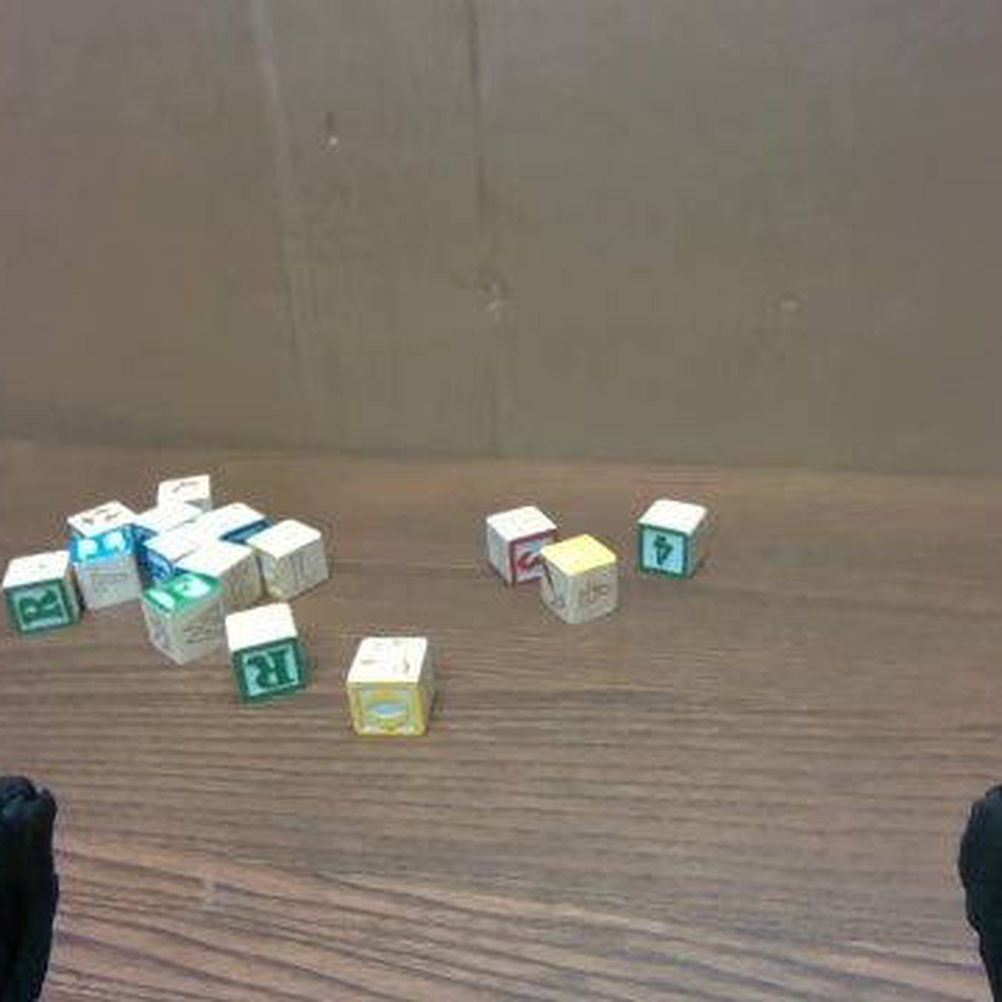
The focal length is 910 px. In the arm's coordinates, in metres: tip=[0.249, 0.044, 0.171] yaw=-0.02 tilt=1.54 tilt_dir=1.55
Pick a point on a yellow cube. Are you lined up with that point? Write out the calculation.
Yellow cube: at (580, 566)
Going straight down, the gripper lands: below the image
Offset right in the image ≈ 0.015 m
Offset up in the image ≈ 0.313 m
Image right, in the arm's axes = (cos(yaw), sin(yaw)) = (cos(-0.02), sin(-0.02)) = (1.000, -0.020)
Image up, in the arm's axes = (-sin(yaw), cos(yaw)) = (0.020, 1.000)
Move = offset right × image right + offset up × image up = 0.015 × (1.000, -0.020) + 0.313 × (0.020, 1.000) = (0.021, 0.313) m
Goal = tip + move = (0.249, 0.044) + (0.021, 0.313) = (0.270, 0.357) m
Length of the move = √(0.021² + 0.313²) = 0.314 m
Lined up (within 0.02 m)? 0.314 ≥ 0.02, so no
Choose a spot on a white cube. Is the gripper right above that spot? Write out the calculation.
White cube: at (290, 544)
Going straight down, the gripper lands: below the image
Offset right in the image ≈ -0.139 m
Offset up in the image ≈ 0.352 m
Image right, in the arm's axes = (cos(yaw), sin(yaw)) = (cos(-0.02), sin(-0.02)) = (1.000, -0.020)
Image up, in the arm's axes = (-sin(yaw), cos(yaw)) = (0.020, 1.000)
Move = offset right × image right + offset up × image up = -0.139 × (1.000, -0.020) + 0.352 × (0.020, 1.000) = (-0.132, 0.355) m
Goal = tip + move = (0.249, 0.044) + (-0.132, 0.355) = (0.117, 0.399) m
Length of the move = √((-0.132)² + 0.355²) = 0.379 m
Lined up (within 0.02 m)? 0.379 ≥ 0.02, so no
